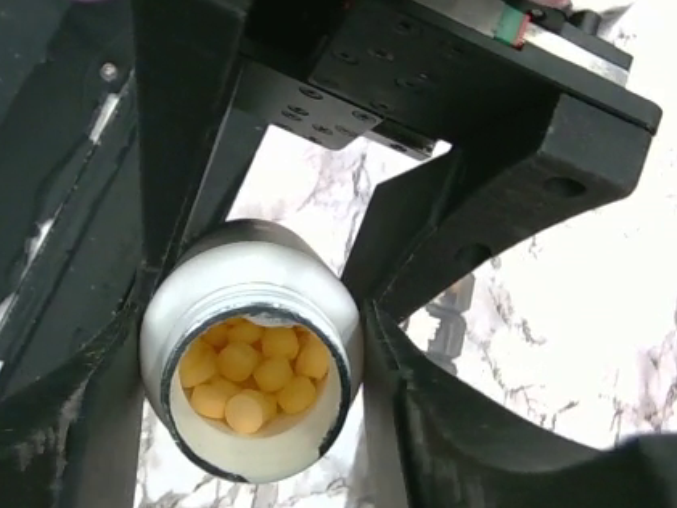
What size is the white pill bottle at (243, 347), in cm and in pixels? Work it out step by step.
Physical size: about 4.7 cm
Edge pixels: (174, 271), (332, 443)
Size in the image = sqrt((332 - 174)^2 + (443 - 271)^2) = 234 px
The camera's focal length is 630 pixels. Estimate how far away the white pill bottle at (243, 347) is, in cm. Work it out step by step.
Depth = focal length * physical size / size in the image = 630 * 4.7 / 234 = 12.7 cm
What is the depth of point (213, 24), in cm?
10.7
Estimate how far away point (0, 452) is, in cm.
7.3
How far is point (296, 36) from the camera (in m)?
0.147
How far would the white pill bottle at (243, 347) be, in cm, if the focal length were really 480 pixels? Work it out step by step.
Depth = focal length * physical size / size in the image = 480 * 4.7 / 234 = 9.6 cm
